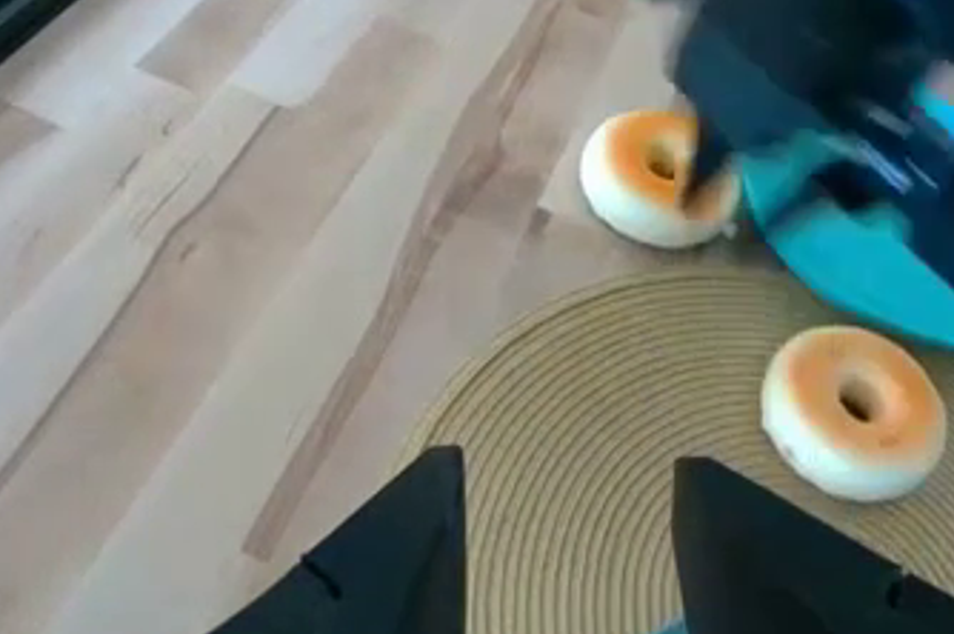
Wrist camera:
For alignment with the donut at (855, 418), would you move the gripper left or right?
Answer:
Right.
What forward advance puts the fingertips level with the donut at (855, 418)?
Answer:
28.6cm.
